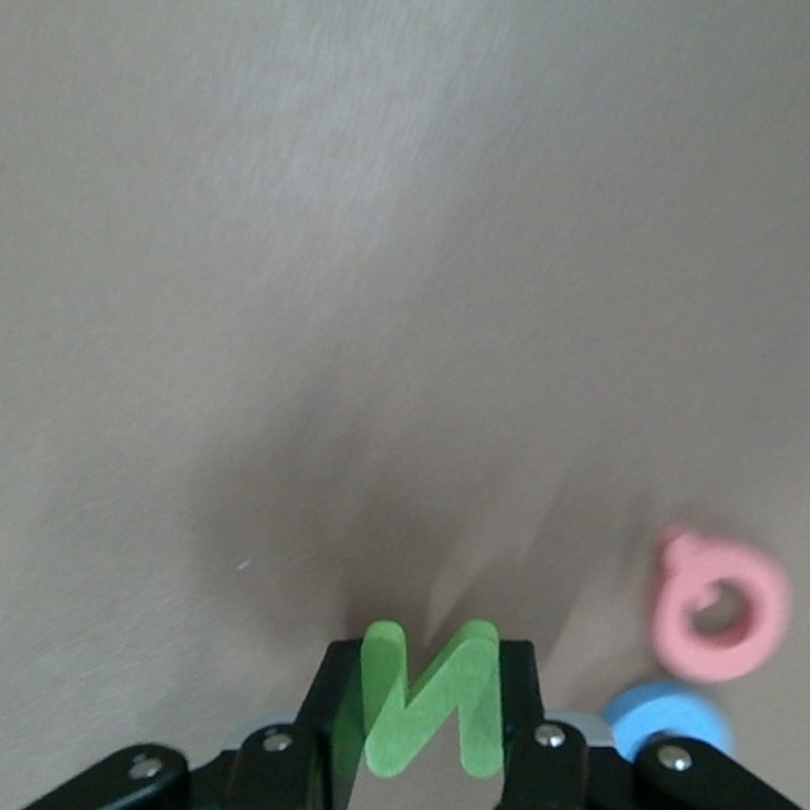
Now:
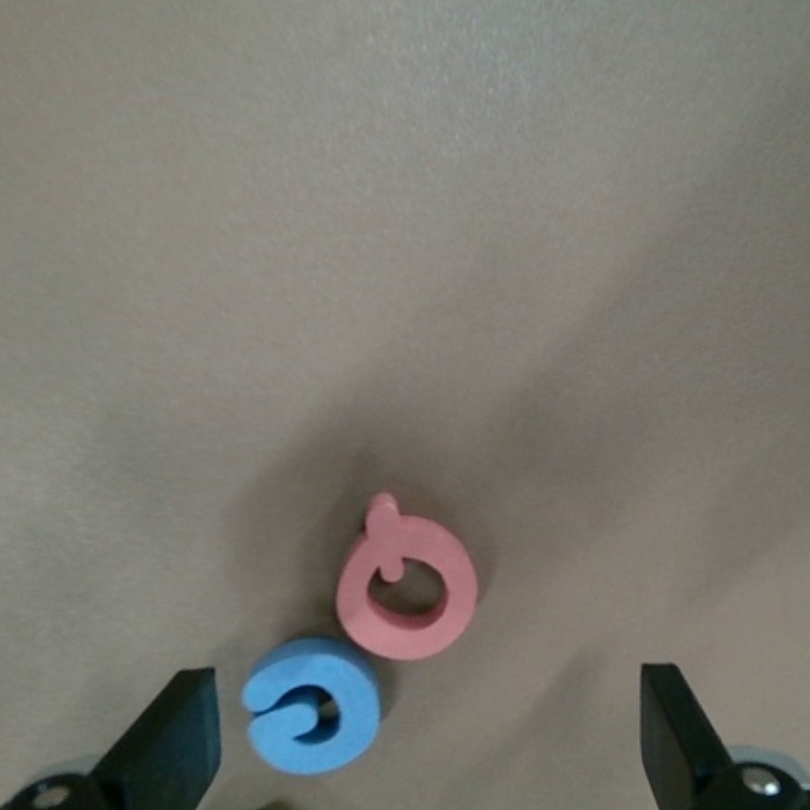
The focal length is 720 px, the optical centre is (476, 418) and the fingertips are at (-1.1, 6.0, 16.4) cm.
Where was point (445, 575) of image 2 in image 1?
[749, 587]
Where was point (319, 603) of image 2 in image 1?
[636, 653]
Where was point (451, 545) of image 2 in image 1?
[748, 557]
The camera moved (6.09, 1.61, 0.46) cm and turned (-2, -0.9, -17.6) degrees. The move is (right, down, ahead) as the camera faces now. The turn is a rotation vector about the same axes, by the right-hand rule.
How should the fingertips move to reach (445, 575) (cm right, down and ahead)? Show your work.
In image 1: (749, 587)
Lens distortion: small
Corrected for the turn = (749, 587) rotated by (2, 0.9, 17.6) degrees = (699, 638)
Disparity in x = 699 - 445 = 254 px
Pixels from centre = 699 - 476 = 223 px
Depth = (focal length · move right - pixels from centre · move ahead) / disparity = (720 · 6.09 - 223 · 0.46) / 254 = (4384.8 - 102.58) / 254 = 4282.22 / 254 = 16.9 cm
Right of the camera = (x - centre x) · depth / focal length = (445 - 476) · 16.9 / 720 = -0.7 cm
Down from the camera = (y - centre y) · depth / focal length = (575 - 418) · 16.9 / 720 = 3.7 cm
Offset = (right, down, depth) - fingertips = (-0.7, 3.7, 16.9) - (-1.1, 6.0, 16.4) = (0.4, -2.3, 0.5) cm
Would closing now pinch that exact spot? no
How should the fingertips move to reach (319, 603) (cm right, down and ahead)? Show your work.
In image 1: (636, 653)
Lens distortion: small
Corrected for the turn = (636, 653) rotated by (2, 0.9, 17.6) degrees = (572, 665)
Disparity in x = 572 - 319 = 253 px
Pixels from centre = 572 - 476 = 96 px
Depth = (focal length · move right - pixels from centre · move ahead) / disparity = (720 · 6.09 - 96 · 0.46) / 253 = (4384.8 - 44.16) / 253 = 4340.64 / 253 = 17.2 cm
Right of the camera = (x - centre x) · depth / focal length = (319 - 476) · 17.2 / 720 = -3.8 cm
Down from the camera = (y - centre y) · depth / focal length = (603 - 418) · 17.2 / 720 = 4.4 cm
Offset = (right, down, depth) - fingertips = (-3.8, 4.4, 17.2) - (-1.1, 6.0, 16.4) = (-2.7, -1.6, 0.8) cm
Would closing now pinch that exact spot? maybe
